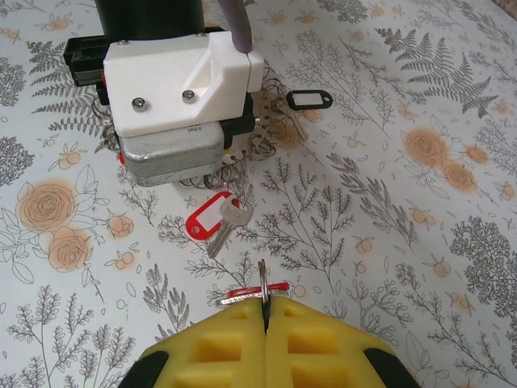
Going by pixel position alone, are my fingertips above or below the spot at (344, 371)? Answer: Above
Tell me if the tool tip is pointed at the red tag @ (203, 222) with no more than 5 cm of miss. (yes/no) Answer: No
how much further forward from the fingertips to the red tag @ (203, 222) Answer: 0.148 m
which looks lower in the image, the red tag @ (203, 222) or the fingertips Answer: The fingertips
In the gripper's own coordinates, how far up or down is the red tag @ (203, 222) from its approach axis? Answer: Down 0.055 m
